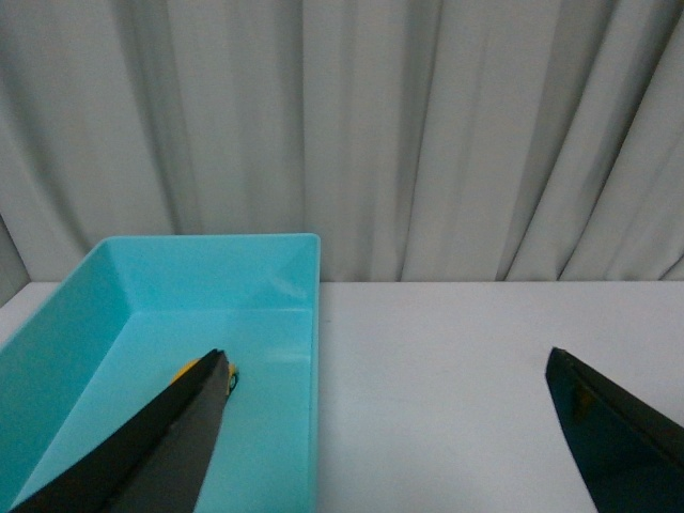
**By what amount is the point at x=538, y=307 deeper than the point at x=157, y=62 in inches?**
The range offset of the point at x=538, y=307 beyond the point at x=157, y=62 is 4.9 inches.

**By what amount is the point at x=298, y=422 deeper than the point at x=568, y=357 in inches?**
The range offset of the point at x=298, y=422 beyond the point at x=568, y=357 is 11.4 inches.

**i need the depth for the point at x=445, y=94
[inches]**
Relative to the camera, the point at x=445, y=94 sits at a depth of 17.0 inches.

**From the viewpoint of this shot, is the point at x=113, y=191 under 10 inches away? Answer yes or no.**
no

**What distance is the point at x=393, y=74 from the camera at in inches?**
The distance between the lens and the point at x=393, y=74 is 16.7 inches.

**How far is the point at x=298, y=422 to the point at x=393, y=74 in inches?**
The segment joining the point at x=298, y=422 and the point at x=393, y=74 has a length of 13.7 inches.

